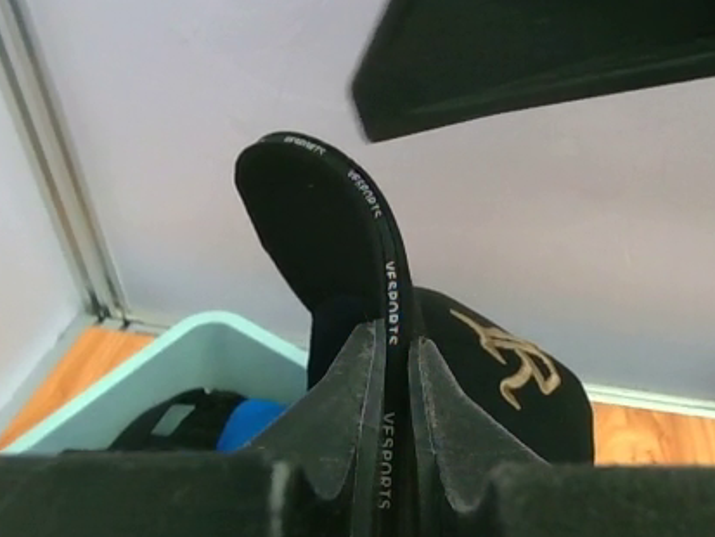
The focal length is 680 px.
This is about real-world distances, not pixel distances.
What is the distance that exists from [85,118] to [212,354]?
27.4cm

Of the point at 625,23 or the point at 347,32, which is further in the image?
the point at 347,32

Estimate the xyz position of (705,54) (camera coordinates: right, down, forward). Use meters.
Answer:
(0.051, -0.031, 0.094)

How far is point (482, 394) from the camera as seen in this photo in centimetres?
22.0

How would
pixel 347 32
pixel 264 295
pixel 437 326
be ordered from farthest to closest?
1. pixel 264 295
2. pixel 347 32
3. pixel 437 326

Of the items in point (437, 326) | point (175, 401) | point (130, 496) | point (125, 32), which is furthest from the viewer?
point (125, 32)

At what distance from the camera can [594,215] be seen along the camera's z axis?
55.5 cm

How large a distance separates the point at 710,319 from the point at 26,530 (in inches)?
25.70

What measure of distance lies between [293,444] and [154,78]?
0.55 metres

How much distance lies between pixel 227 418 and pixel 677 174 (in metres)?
0.38

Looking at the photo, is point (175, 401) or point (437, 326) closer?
point (437, 326)

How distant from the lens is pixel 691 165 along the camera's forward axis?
1.659 ft

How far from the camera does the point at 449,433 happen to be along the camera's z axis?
0.09 m

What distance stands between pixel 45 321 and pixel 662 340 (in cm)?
60.2

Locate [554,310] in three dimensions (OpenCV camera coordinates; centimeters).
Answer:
(18.6, 4.0, 62.8)

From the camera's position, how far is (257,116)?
0.58 metres

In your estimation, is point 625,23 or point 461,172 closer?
point 625,23

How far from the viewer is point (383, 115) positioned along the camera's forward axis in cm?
13.1

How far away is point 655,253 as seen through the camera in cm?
56.2

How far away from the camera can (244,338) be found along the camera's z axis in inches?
18.75

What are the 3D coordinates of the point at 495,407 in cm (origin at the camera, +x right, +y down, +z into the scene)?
(4.6, 4.6, 22.0)

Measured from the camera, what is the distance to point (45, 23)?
0.57m

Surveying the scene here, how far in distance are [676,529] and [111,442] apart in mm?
469
